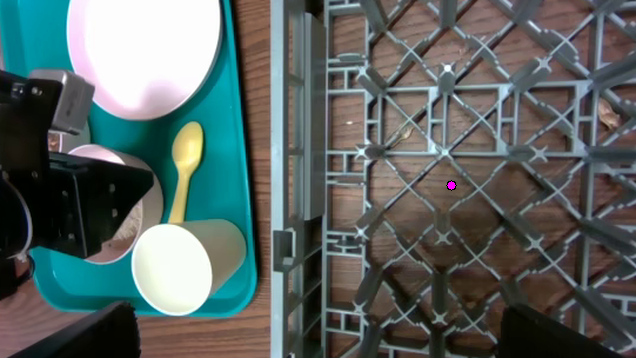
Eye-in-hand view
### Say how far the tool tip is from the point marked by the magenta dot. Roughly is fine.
25 cm.

